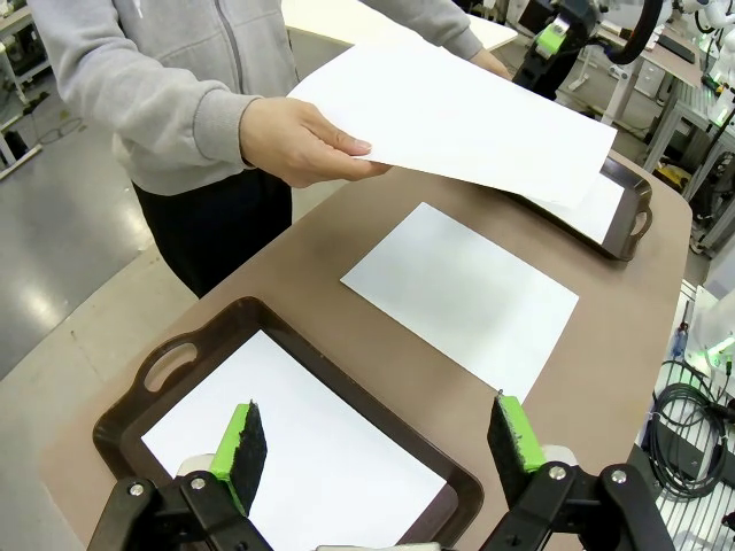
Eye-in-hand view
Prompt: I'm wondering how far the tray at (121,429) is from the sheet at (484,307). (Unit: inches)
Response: 20.2

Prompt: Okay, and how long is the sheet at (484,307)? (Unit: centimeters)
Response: 29.6

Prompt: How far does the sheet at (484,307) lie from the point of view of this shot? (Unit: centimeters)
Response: 56.6

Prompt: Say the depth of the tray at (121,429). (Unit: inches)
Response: 17.1

